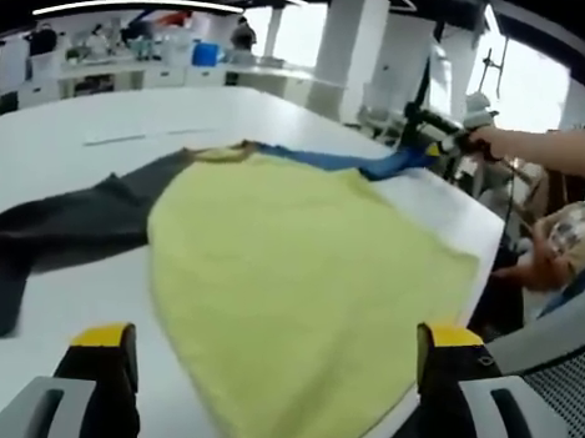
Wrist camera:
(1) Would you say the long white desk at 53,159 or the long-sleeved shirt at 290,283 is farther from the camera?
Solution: the long white desk
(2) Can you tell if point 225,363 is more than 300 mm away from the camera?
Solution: nope
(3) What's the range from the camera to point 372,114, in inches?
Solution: about 121.6 in
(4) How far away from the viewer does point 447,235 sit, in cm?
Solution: about 36.6 cm
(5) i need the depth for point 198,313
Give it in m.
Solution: about 0.179 m
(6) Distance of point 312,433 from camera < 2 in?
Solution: nope
